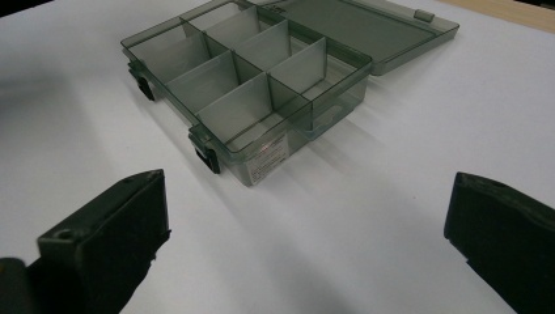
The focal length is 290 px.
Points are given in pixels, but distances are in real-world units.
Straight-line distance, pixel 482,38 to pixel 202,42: 10.8 inches.
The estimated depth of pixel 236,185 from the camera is 8.1 inches.
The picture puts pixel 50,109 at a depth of 11.5 inches.
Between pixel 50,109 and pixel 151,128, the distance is 5.1 inches.
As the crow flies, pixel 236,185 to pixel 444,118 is 6.7 inches.
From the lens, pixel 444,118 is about 8.7 inches away.
